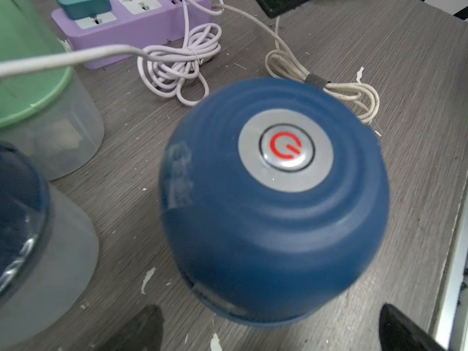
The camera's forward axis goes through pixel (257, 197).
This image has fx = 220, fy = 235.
(1) In the camera frame (x right, y down, z forward), what are the coordinates of the purple power strip if the origin is placed at the point where the gripper's fingertips meet? Use cm.
Solution: (-13.1, -21.5, 13.8)
(2) where's the silver button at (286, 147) relative to the fingertips? xyz in cm, axes x right, y down, z forward
Solution: (0.7, -6.4, -2.4)
